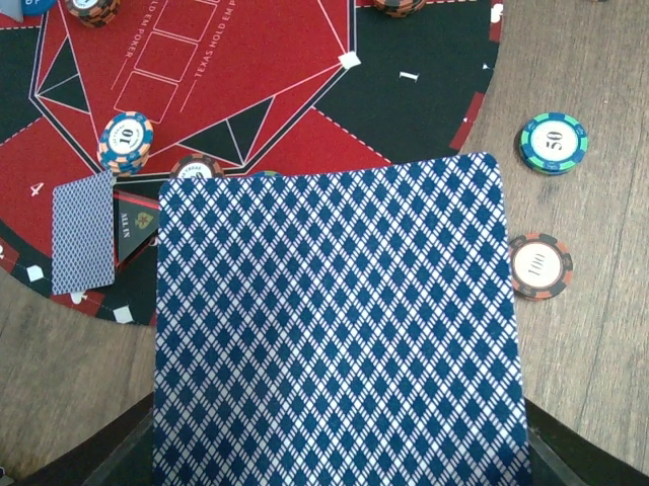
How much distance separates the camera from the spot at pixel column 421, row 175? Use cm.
Depth: 6.9 centimeters.
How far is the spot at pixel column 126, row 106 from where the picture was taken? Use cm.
It's roughly 31.4 centimeters from the lens.
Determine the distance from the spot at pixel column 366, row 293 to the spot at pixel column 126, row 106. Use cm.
Around 32.2 centimeters.
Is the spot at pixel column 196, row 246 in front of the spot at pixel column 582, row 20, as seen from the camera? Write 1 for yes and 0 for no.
1
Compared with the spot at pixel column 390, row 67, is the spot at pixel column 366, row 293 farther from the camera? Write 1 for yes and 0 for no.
0
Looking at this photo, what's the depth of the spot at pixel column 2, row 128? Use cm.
The spot at pixel column 2, row 128 sits about 33.1 centimeters away.
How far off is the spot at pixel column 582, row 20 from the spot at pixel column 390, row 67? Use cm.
That's roughly 13.4 centimeters.
